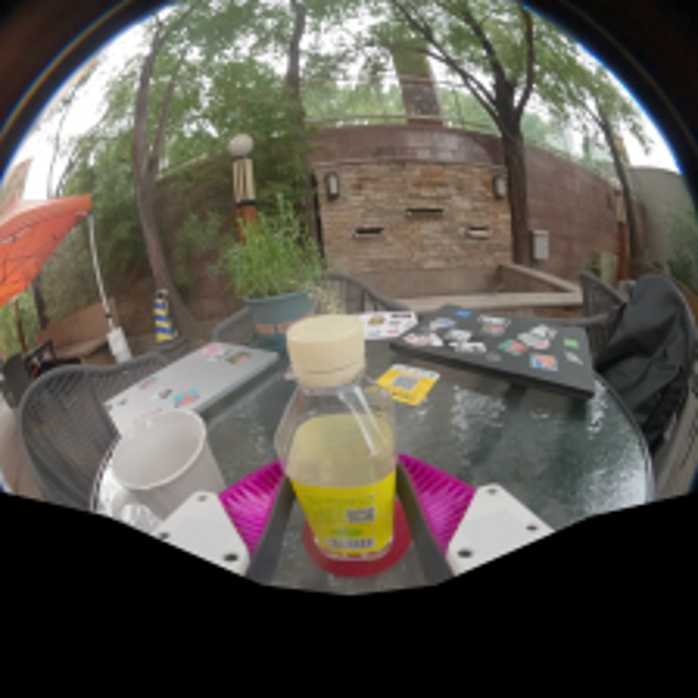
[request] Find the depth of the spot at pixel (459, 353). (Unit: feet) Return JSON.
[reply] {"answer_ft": 1.3}
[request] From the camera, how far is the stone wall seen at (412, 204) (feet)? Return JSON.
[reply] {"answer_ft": 9.6}
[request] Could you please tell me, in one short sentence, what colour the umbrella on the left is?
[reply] The umbrella is orange-red.
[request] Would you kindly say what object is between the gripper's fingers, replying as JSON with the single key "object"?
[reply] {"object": "bottle"}
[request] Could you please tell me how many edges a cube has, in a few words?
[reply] It has twelve edges.
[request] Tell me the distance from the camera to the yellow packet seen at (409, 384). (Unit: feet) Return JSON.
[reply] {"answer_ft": 1.2}
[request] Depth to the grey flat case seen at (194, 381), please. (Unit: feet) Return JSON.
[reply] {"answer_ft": 1.3}
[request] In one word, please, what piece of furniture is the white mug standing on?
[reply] Table
